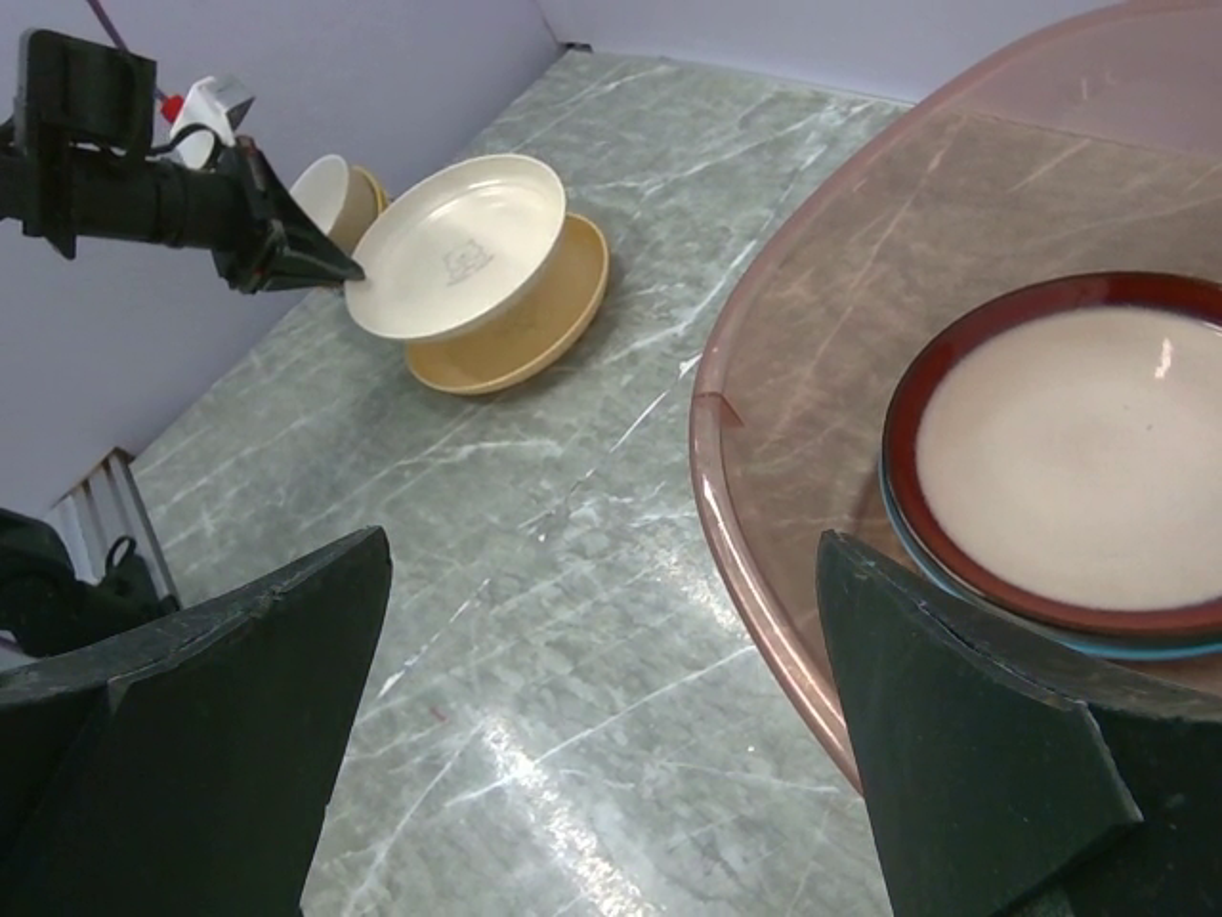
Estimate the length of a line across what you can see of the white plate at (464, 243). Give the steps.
True size ≈ 19.8 cm
Edges: (352, 312), (561, 187)
Apparent size = √((561 - 352)² + (312 - 187)²) = 244 px
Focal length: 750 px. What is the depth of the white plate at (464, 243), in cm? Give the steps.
Depth = focal length · true size / apparent size = 750 · 19.8 / 244 = 60.9 cm
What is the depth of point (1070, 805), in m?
0.064
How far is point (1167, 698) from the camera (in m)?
0.071
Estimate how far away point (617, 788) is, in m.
0.401
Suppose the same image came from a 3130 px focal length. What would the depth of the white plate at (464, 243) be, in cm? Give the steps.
Depth = focal length · true size / apparent size = 3130 · 19.8 / 244 = 254.0 cm
